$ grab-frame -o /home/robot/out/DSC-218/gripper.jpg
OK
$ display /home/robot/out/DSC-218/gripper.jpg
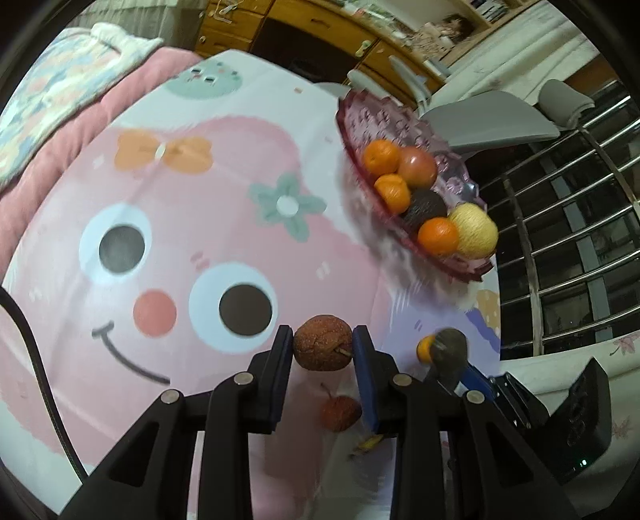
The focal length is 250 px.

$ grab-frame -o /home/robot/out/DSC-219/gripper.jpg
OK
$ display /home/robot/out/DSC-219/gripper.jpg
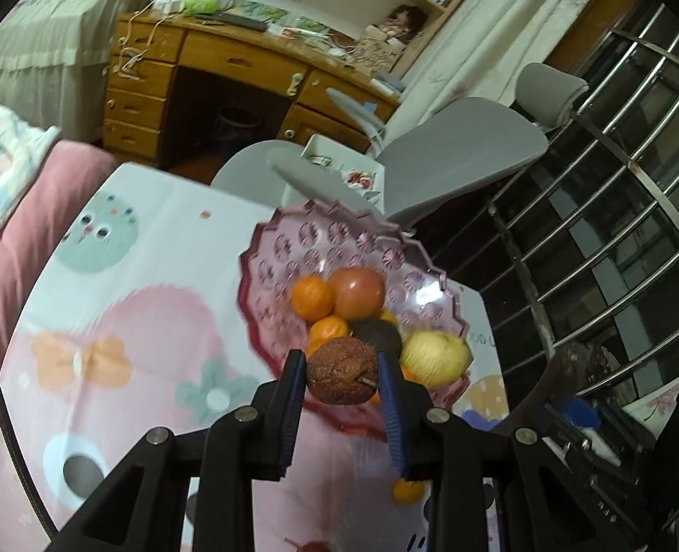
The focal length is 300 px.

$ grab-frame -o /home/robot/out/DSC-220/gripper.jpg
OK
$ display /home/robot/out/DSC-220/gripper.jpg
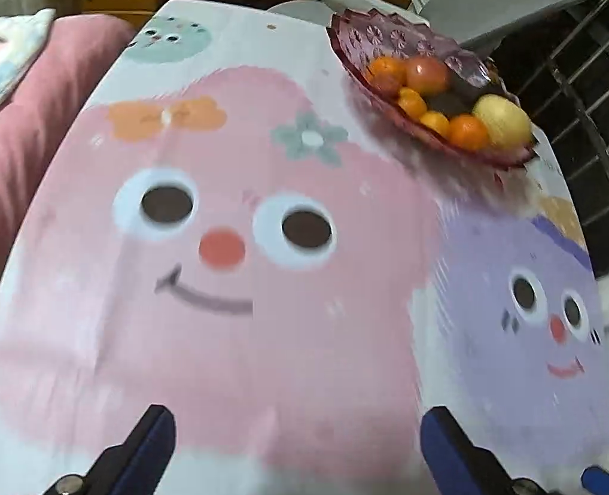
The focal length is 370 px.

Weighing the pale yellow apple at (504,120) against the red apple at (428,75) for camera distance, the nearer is the pale yellow apple.
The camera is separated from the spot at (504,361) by 29.1 centimetres.
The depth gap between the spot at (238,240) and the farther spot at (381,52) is 15.2 centimetres.
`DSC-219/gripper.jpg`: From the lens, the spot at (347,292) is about 30.3 centimetres away.
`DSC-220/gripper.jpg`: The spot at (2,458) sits 14.8 centimetres from the camera.
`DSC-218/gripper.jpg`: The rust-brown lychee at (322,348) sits 11.1 centimetres from the camera.
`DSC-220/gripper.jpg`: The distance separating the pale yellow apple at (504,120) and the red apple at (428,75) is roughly 10.3 centimetres.
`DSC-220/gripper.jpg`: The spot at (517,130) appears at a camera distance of 32.1 centimetres.
